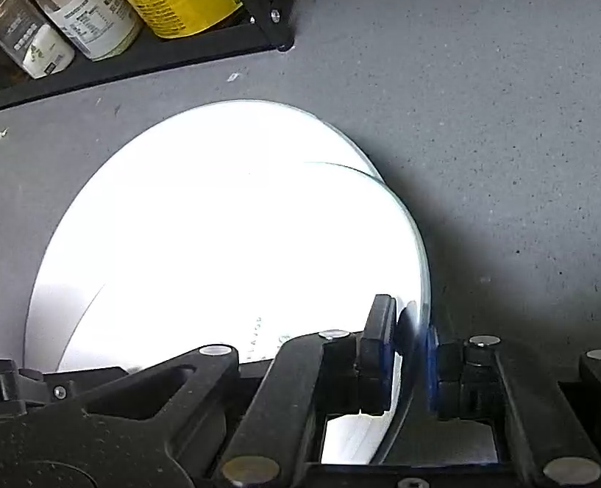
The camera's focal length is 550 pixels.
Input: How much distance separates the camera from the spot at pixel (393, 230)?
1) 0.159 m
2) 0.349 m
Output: 1)
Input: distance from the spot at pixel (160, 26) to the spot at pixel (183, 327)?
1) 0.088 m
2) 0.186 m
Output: 2)
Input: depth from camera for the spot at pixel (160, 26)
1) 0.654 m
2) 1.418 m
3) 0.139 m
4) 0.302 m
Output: 4)
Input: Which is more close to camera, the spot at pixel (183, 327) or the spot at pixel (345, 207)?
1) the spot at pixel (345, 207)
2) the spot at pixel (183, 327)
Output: 1)
